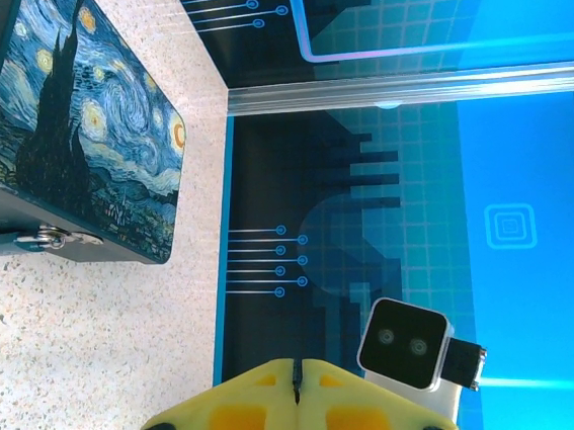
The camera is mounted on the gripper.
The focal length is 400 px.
### The key @ (296,377) doesn't move, so does the Starry Night box @ (81,126) have to travel farther from the camera or closer to the camera to get to it?
Closer.

### Given the key @ (296,377), is the Starry Night box @ (81,126) left or right of it in the image?
Left.

### With the key @ (296,377) as the goal, is the required motion of the padlock @ (37,238) to the left or to the right in the image?
Right.

### Which is true of the key @ (296,377) compared with the padlock @ (37,238): it is farther from the camera, or it is closer to the camera?
Closer.

